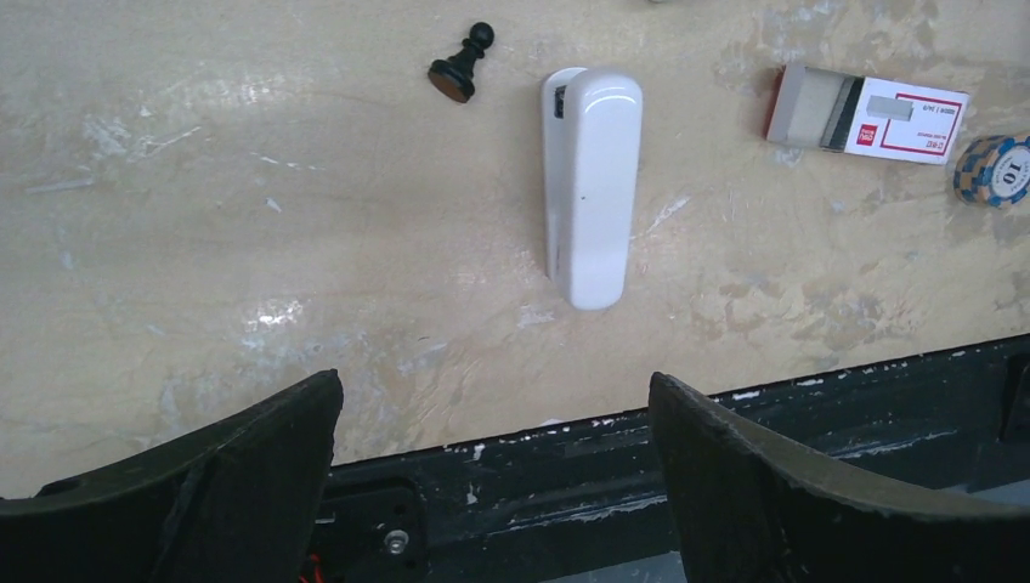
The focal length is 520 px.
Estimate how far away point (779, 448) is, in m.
0.090
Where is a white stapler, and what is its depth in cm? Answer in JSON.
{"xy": [592, 181], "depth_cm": 20.9}
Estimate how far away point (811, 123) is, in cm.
27.0
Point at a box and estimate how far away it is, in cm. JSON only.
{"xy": [870, 115], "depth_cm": 26.2}
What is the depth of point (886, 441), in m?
0.356
